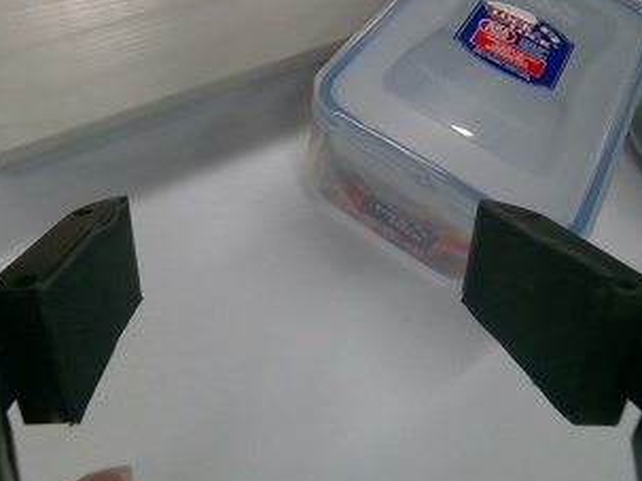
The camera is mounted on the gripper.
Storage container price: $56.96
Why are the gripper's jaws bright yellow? They aren't yellow; the gripper's jaws are black or very dark.
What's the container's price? It's $56.96.
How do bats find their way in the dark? Many bats use echolocation, making calls and listening for the echoes.
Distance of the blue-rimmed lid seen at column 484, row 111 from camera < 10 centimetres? No
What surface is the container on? It's on a smooth, whitish surface.
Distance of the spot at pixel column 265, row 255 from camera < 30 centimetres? Yes
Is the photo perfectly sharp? No, it looks a bit soft and grainy.
